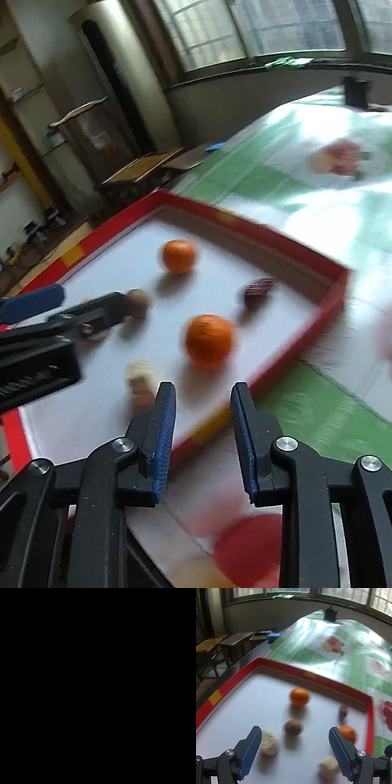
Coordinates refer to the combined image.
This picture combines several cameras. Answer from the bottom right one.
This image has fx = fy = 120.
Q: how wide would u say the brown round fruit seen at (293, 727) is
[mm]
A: 23 mm
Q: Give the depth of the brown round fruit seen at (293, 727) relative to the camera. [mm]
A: 159 mm
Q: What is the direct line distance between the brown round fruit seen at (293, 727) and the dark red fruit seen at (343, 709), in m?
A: 0.092 m
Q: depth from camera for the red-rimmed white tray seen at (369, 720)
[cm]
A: 18.4 cm
